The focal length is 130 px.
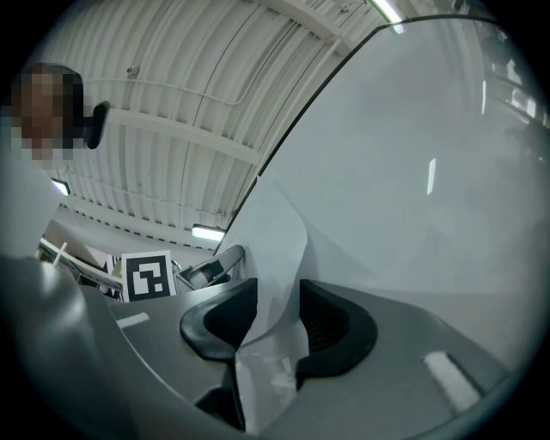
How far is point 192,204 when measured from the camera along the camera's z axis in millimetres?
1499

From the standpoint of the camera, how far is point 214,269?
17.6cm

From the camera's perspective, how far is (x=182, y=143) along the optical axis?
101.6 cm

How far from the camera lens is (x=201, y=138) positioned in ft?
3.036

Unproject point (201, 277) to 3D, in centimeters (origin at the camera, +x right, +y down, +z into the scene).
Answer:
(-10.6, 8.2, 15.9)

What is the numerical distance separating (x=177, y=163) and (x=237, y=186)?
2.367 feet

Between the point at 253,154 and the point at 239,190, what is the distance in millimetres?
506

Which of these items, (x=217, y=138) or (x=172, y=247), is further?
(x=172, y=247)

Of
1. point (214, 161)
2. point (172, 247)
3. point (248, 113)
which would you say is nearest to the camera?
point (248, 113)

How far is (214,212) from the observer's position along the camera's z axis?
5.454 ft

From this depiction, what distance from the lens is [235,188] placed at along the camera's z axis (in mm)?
1493

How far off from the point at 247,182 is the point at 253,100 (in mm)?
859

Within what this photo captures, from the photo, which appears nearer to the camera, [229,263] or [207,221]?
[229,263]

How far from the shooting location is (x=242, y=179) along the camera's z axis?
4.691 ft

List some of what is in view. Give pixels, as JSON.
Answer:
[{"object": "paper sheet", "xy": [275, 232]}]

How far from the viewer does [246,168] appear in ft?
4.417

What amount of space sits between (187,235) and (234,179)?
1.296 metres

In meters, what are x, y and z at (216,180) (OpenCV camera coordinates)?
(-0.692, -0.447, 1.367)
